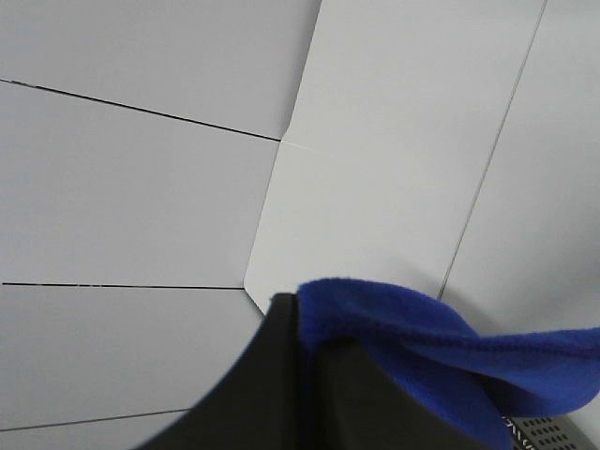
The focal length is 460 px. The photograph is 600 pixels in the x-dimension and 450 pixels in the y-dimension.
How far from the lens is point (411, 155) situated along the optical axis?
76.1 cm

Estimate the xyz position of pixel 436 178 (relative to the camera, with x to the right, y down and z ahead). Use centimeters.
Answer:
(21.1, -4.0, 70.8)

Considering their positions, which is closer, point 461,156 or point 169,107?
point 461,156

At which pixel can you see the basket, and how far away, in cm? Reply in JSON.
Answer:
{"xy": [554, 433], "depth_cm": 46.3}

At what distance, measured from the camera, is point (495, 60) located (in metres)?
0.65

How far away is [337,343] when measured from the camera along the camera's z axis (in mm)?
90

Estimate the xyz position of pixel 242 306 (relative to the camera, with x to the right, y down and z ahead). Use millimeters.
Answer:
(-136, 248, 1129)

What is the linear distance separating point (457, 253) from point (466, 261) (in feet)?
0.06

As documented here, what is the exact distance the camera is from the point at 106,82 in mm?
956

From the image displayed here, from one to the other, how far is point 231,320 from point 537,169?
2.370 feet

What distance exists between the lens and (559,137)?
0.55 m

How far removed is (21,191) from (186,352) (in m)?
0.46

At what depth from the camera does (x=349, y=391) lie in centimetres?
7.4

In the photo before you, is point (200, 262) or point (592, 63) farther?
point (200, 262)

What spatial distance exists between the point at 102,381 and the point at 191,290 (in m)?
0.40

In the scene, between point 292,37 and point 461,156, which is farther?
point 292,37

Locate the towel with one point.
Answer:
[421,341]

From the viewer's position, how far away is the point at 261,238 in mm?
1188

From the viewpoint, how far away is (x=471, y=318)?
62.7 centimetres
